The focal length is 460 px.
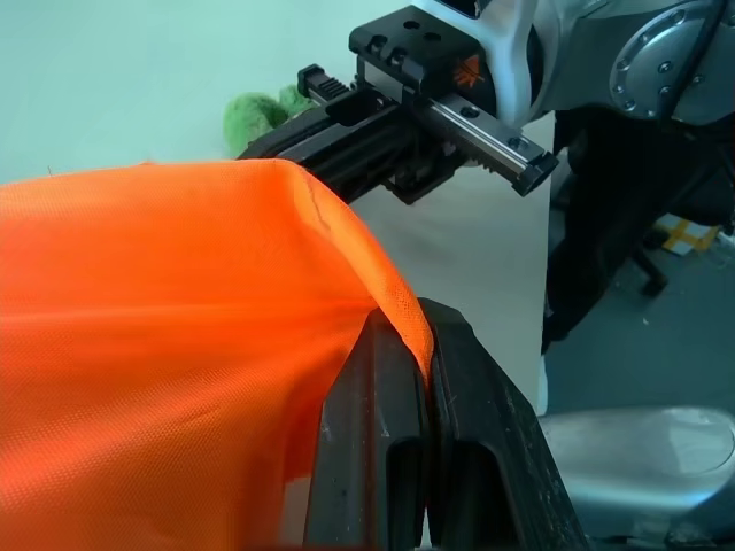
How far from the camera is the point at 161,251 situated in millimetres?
99

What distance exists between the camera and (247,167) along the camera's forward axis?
0.318 ft

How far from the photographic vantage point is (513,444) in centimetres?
6.0

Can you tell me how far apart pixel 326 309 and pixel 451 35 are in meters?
0.102

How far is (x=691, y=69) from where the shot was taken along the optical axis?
0.169 m

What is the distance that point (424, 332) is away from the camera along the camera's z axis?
7.3 centimetres

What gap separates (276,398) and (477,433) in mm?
44

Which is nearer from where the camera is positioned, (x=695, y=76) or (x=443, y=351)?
(x=443, y=351)

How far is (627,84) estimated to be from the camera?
0.579 feet

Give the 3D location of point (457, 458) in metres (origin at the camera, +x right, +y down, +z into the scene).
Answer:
(0.012, 0.024, 0.061)

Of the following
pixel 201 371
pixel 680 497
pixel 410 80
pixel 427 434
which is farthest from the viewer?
pixel 680 497

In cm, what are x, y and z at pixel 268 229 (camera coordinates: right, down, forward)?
(-2.1, -1.1, 9.8)

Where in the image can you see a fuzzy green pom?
[254,116]

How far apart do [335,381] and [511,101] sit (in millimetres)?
129

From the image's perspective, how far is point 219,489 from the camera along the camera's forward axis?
0.266ft

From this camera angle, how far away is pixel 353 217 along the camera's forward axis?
0.287 feet

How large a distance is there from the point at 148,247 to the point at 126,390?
3.1cm

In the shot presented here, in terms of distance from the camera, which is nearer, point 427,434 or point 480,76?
point 427,434
